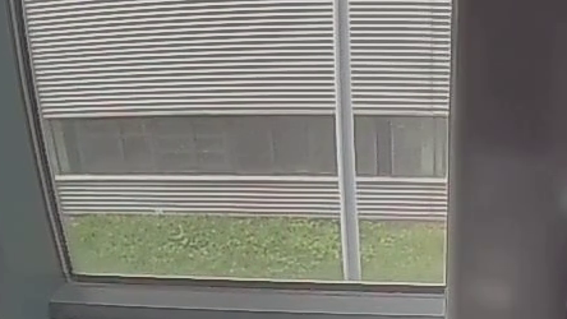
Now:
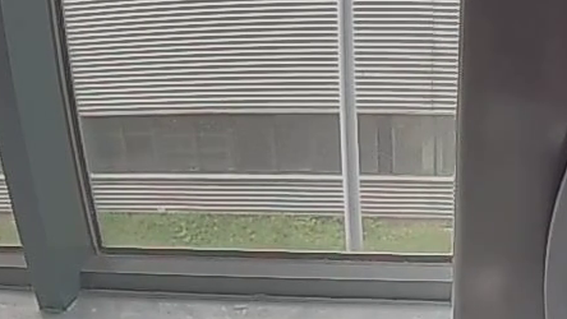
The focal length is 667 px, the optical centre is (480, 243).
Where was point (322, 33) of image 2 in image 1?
[317, 33]
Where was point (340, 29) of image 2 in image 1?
[335, 30]
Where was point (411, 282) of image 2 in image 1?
[405, 316]
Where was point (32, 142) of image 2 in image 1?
out of view
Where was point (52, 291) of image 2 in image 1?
out of view
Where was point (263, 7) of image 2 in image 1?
[241, 14]
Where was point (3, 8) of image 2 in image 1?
out of view
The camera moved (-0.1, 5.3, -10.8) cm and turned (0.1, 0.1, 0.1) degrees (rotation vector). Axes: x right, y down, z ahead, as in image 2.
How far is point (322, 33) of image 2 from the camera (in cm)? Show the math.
Match in image 1: (317, 33)
Lens distortion: too large to triangulate
Depth by eye ≈ 110.8 cm
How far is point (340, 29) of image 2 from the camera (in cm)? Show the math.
Match in image 1: (335, 30)
Lens distortion: too large to triangulate
Depth by eye ≈ 110.3 cm
